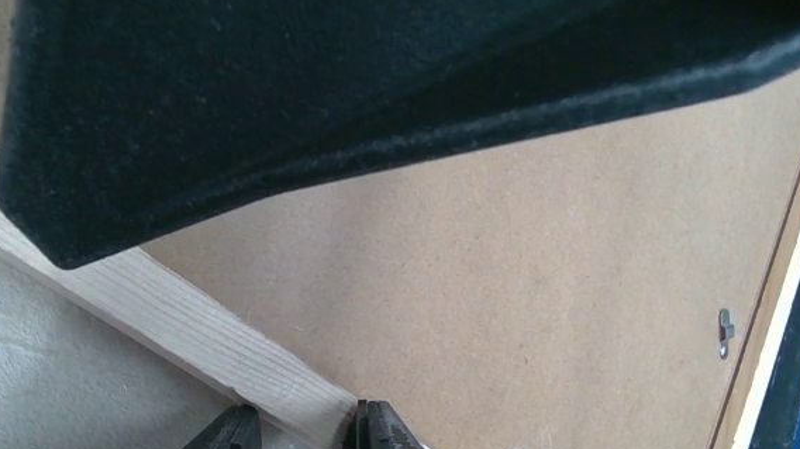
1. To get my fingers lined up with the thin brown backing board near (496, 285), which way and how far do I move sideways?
Right 0.056m.
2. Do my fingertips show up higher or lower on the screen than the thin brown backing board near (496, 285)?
Lower.
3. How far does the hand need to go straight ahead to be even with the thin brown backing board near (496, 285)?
0.054m.
